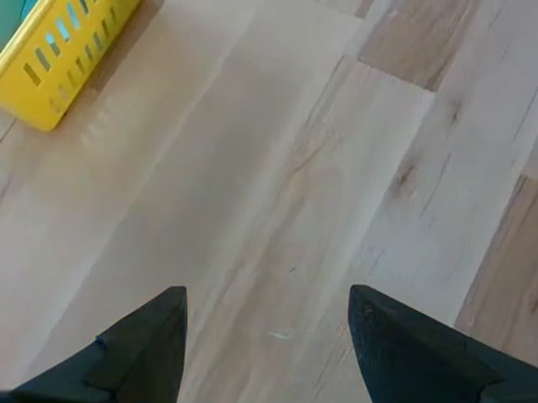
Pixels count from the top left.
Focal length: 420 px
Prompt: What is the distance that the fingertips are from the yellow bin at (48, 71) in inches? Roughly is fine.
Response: 5 in

